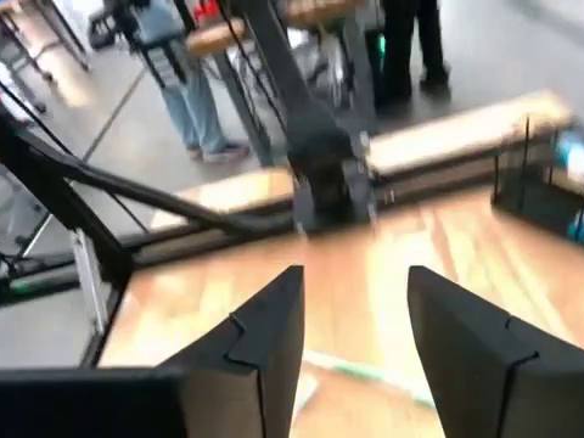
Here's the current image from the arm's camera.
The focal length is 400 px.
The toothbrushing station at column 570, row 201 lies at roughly 1.5ft from the camera.
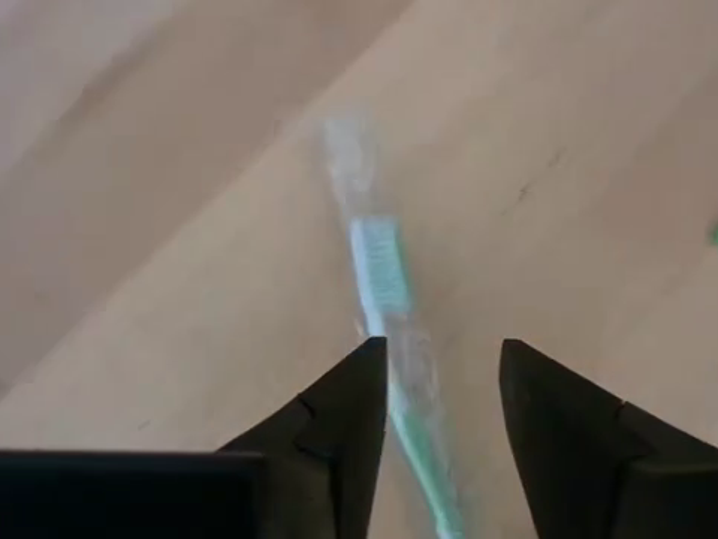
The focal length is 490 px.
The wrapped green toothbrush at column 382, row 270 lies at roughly 0.5ft from the camera.
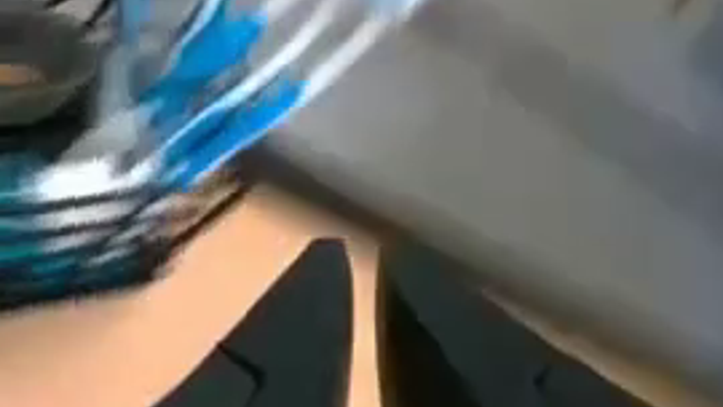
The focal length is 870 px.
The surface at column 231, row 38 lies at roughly 0.9ft from the camera.
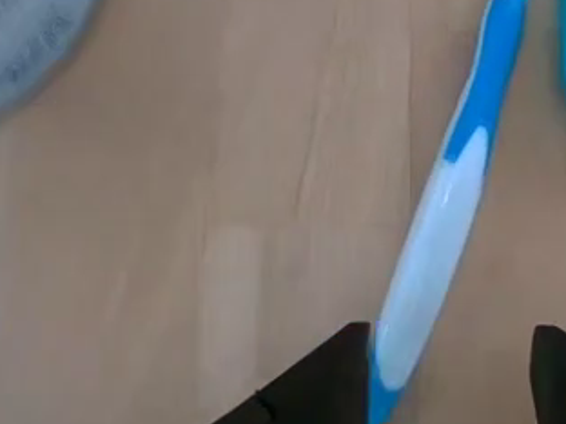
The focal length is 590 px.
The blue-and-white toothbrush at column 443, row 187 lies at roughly 0.4ft from the camera.
